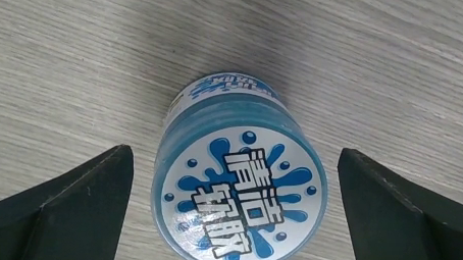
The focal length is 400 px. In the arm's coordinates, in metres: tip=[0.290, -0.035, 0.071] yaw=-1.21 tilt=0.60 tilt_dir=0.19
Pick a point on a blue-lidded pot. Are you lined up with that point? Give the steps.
Blue-lidded pot: at (241, 189)
Where the gripper would land if lowered vertically: (233, 155)
Error right in the picture ~ 0.002 m
Error up in the picture ~ -0.008 m
Picture right, in the arm's axes = (cos(yaw), sin(yaw)) = (cos(-1.21), sin(-1.21)) = (0.353, -0.936)
Picture up, in the arm's axes = (-sin(yaw), cos(yaw)) = (0.936, 0.353)
Move = error right * picture right + error up * picture up = 0.002 * (0.353, -0.936) + (-0.008) * (0.936, 0.353) = (-0.007, -0.005) m
New position = tip + move = (0.290, -0.035) + (-0.007, -0.005) = (0.283, -0.040) m
Distance to move = sqrt((-0.007)**2 + (-0.005)**2) = 0.009 m
Lined up (within 0.02 m)? 0.009 < 0.02, so yes
